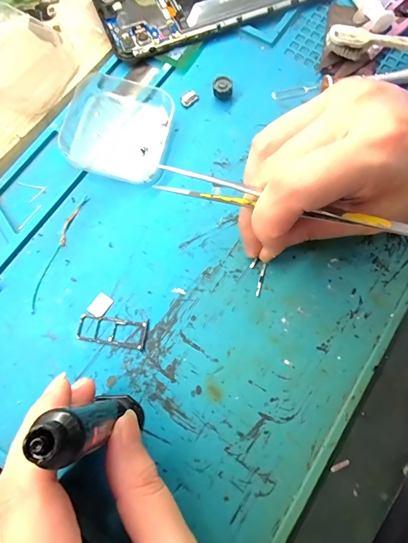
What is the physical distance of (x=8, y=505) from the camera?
0.365 ft

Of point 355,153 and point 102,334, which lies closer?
point 355,153

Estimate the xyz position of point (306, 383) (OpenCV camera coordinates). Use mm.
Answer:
(55, 61, 190)

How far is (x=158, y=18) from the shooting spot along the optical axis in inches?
9.66

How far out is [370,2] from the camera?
243 millimetres

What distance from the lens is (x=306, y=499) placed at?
174mm

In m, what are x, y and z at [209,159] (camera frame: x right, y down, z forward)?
(0.004, -0.073, 0.229)

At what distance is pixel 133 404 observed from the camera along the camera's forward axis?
187mm

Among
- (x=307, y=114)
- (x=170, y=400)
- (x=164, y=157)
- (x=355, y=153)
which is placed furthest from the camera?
(x=164, y=157)

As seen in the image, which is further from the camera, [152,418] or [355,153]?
[152,418]

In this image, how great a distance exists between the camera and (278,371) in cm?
19.2

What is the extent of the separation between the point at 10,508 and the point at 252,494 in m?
0.113

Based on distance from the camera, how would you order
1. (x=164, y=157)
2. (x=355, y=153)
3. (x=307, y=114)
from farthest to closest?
1. (x=164, y=157)
2. (x=307, y=114)
3. (x=355, y=153)

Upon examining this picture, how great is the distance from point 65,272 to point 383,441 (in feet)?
0.653

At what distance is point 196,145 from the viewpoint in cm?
23.3

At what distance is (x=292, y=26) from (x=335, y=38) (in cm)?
4.4

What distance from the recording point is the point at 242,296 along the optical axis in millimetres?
204

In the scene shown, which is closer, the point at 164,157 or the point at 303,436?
the point at 303,436

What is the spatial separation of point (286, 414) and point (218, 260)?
0.093 metres

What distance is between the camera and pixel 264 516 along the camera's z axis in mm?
172

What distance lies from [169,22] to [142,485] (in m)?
0.279

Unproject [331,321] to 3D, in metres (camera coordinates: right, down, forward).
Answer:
(0.072, 0.028, 0.199)

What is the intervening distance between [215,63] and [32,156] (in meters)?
0.140
